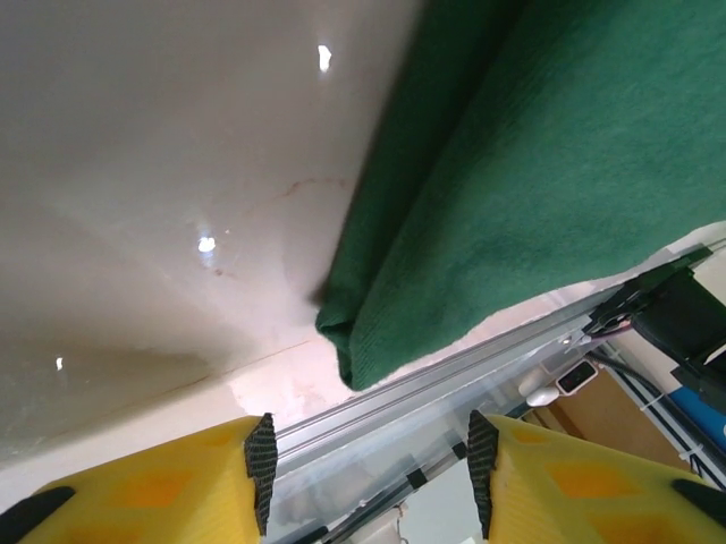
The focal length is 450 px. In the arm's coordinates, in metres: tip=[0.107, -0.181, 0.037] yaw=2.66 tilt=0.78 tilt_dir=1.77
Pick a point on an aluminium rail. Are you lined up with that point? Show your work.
Aluminium rail: at (453, 380)
Going straight down, the gripper lands at: (315, 346)
Gap right in the picture: about 0.073 m
Gap up in the picture: about -0.154 m
Picture right, in the arm's axes = (cos(yaw), sin(yaw)) = (cos(2.66), sin(2.66)) = (-0.886, 0.463)
Picture up, in the arm's axes = (-sin(yaw), cos(yaw)) = (-0.463, -0.886)
Move = gap right * picture right + gap up * picture up = 0.073 * (-0.886, 0.463) + (-0.154) * (-0.463, -0.886) = (0.007, 0.170) m
New position = tip + move = (0.107, -0.181) + (0.007, 0.170) = (0.114, -0.011) m
Length of the move = sqrt(0.007^2 + 0.170^2) = 0.170 m
Lined up (within 0.02 m)? 0.170 >= 0.02, so no
